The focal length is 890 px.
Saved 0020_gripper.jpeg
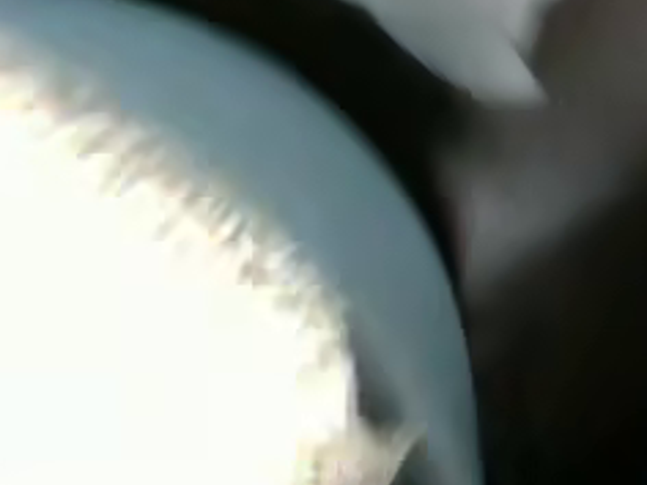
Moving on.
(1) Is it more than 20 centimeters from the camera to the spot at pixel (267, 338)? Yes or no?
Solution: No.
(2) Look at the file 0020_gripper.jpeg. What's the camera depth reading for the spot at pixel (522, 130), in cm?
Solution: The camera depth at the spot at pixel (522, 130) is 11.7 centimeters.
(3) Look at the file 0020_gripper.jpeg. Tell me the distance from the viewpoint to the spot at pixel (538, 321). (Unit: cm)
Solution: The estimated depth of the spot at pixel (538, 321) from the camera is 13.0 centimeters.
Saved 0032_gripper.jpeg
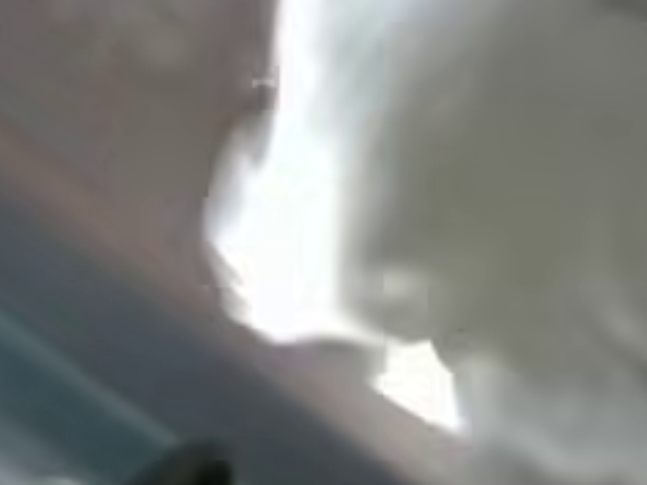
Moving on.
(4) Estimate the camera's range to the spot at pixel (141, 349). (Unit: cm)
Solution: Along the camera's viewing axis, the spot at pixel (141, 349) is 26.5 centimeters out.
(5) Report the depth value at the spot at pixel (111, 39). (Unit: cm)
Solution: The spot at pixel (111, 39) lies at roughly 25.6 centimeters from the camera.
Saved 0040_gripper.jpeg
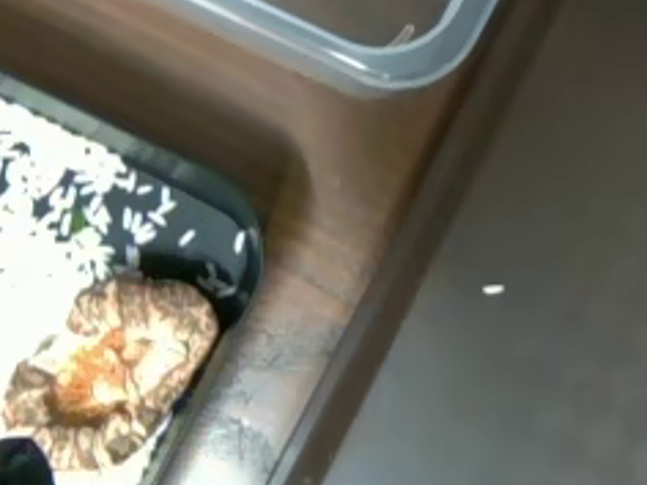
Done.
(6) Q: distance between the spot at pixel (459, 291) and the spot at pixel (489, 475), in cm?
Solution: The Euclidean distance from the spot at pixel (459, 291) to the spot at pixel (489, 475) measures 5.7 centimeters.
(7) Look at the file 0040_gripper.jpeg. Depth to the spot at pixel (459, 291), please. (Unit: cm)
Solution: The z-distance from the camera to the spot at pixel (459, 291) is 27.8 centimeters.
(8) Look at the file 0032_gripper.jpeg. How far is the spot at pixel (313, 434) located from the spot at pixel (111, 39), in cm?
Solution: The Euclidean distance from the spot at pixel (313, 434) to the spot at pixel (111, 39) measures 12.2 centimeters.
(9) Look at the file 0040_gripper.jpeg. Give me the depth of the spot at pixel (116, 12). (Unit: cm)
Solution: The spot at pixel (116, 12) has a depth from the camera of 28.8 centimeters.
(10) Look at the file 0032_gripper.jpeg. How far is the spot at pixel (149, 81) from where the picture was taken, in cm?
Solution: Seen from the camera, the spot at pixel (149, 81) lies at a depth of 25.3 centimeters.
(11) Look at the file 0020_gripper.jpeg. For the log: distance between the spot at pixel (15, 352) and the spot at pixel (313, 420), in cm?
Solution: The vector from the spot at pixel (15, 352) to the spot at pixel (313, 420) has a length of 4.0 centimeters.
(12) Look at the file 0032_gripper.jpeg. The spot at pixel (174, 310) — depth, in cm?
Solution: From where the picture was taken, the spot at pixel (174, 310) is about 26.1 centimeters away.
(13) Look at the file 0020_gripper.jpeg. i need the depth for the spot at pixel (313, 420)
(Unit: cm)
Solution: Measured from the camera, the spot at pixel (313, 420) is 12.1 centimeters away.
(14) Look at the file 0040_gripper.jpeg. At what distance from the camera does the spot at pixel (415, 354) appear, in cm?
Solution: From the lens, the spot at pixel (415, 354) is about 27.8 centimeters away.
